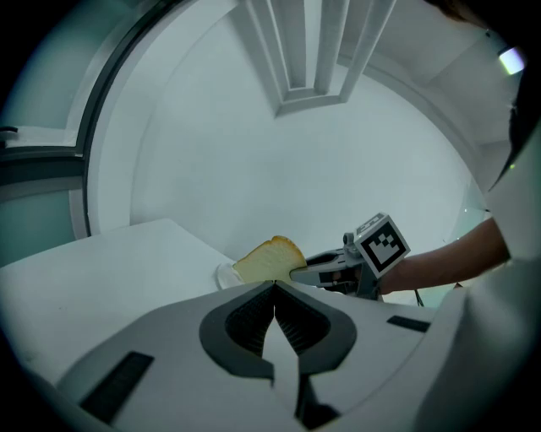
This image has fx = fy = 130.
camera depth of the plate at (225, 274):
326 millimetres
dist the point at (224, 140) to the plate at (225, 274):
625 millimetres
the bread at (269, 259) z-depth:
234 millimetres
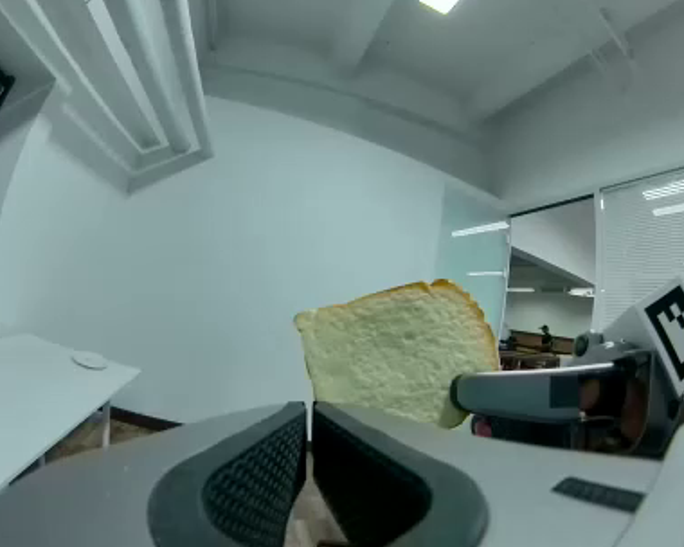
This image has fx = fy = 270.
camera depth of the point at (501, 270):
2417 millimetres
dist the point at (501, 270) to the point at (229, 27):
3246 millimetres
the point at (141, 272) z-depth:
1462 millimetres
